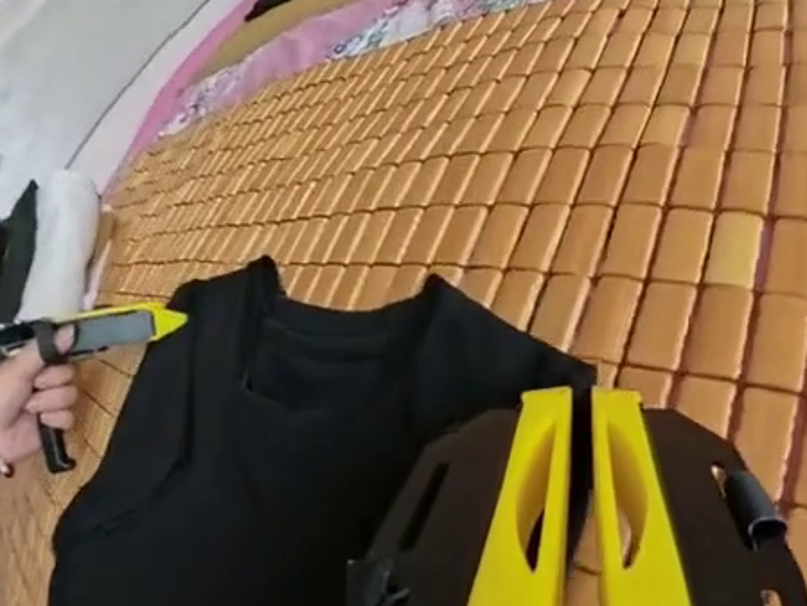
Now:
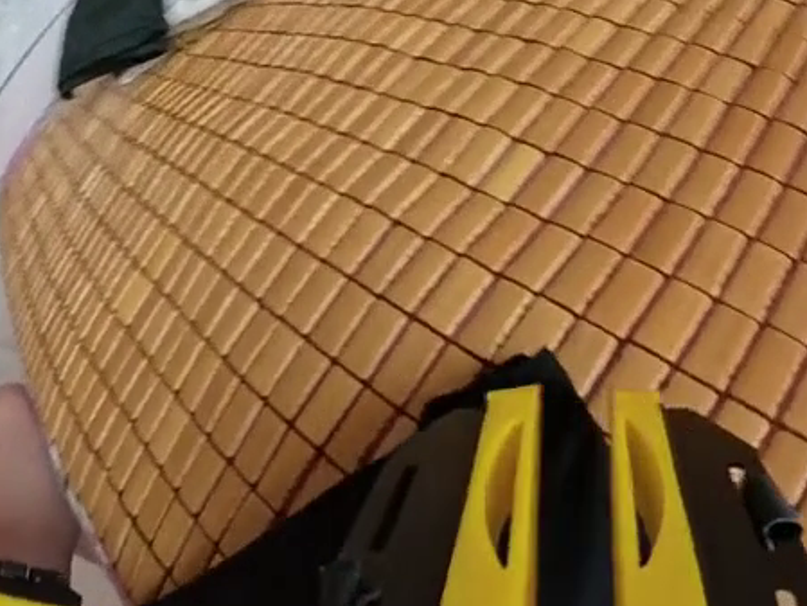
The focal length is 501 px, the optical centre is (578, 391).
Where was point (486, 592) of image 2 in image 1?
moved
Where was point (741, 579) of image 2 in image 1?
on the gripper
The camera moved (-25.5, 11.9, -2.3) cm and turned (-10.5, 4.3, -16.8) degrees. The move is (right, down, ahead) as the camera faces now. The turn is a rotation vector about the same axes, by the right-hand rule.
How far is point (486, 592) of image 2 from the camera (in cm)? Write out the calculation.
In image 1: it moved, so can't triangulate
Estimated depth ≈ 7.0 cm
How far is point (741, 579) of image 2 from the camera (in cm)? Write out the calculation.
In image 1: it moves with the camera, so can't triangulate
Estimated depth ≈ 7.1 cm
